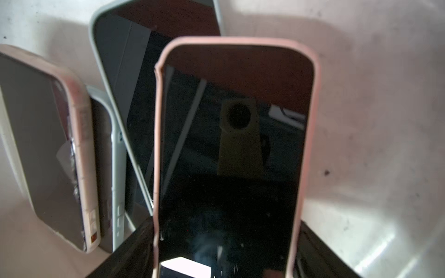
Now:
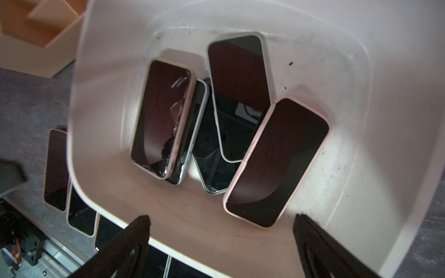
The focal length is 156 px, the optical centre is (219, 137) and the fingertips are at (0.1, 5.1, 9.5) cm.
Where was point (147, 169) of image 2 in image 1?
[63, 236]
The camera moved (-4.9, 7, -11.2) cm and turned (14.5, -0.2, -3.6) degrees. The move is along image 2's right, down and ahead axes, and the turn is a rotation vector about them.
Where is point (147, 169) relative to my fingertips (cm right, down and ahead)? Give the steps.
Match in image 1: (63, 236)
Lens distortion: small
Corrected for the turn = (63, 236) rotated by (-14.5, 0.2, 3.6) degrees = (21, 289)
Shift in x = 21 - 147 = -126 px
Pixels from centre = 21 - 219 = -198 px
Depth = (focal length × move right - pixels from centre × move ahead) / shift = (156 × (-4.9) - (-198) × (-11.2)) / (-126) = (-764.4 - 2217.6) / (-126) = -2982 / (-126) = 23.7 cm
Right of the camera ≈ -11.1 cm
Down from the camera ≈ 4.6 cm
From the fingertips = (right, down, depth) - fingertips = (-11.1, 4.6, 23.7) - (0.1, 5.1, 9.5) = (-11.2, -0.5, 14.2) cm
If I closed now, would that point be between the fingertips? no
